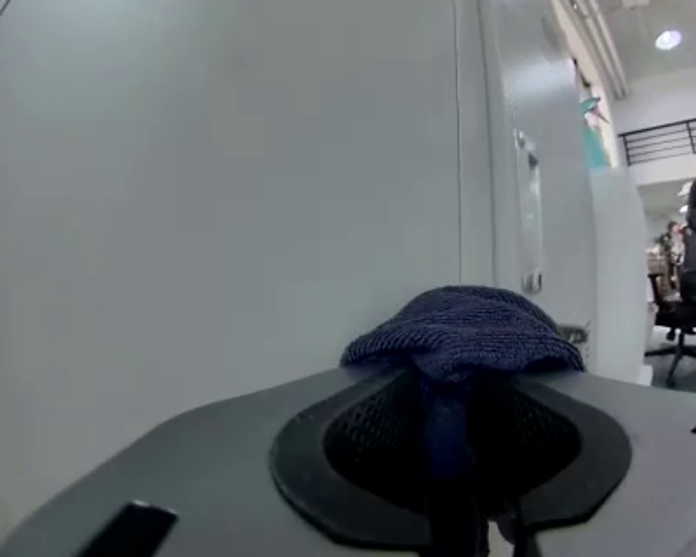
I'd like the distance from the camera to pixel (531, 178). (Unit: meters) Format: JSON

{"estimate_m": 0.157}

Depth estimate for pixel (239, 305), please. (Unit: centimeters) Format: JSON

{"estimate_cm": 8.2}

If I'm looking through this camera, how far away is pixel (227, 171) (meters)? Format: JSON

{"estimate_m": 0.077}

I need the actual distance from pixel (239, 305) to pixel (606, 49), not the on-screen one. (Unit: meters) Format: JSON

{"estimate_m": 5.807}

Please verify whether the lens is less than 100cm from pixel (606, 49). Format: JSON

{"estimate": false}

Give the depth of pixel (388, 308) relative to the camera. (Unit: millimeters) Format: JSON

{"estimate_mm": 107}

